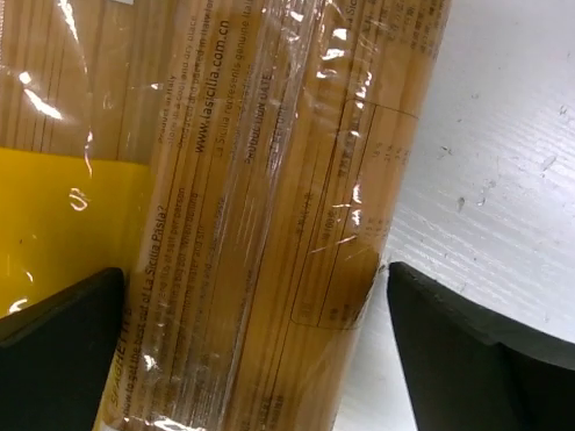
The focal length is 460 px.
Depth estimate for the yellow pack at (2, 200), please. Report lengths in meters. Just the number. 0.126
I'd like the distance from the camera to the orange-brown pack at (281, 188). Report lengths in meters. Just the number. 0.125
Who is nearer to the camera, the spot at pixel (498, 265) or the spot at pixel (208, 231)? spot at pixel (208, 231)
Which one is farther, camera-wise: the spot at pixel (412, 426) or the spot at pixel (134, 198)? spot at pixel (412, 426)
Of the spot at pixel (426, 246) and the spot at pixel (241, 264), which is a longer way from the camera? spot at pixel (426, 246)
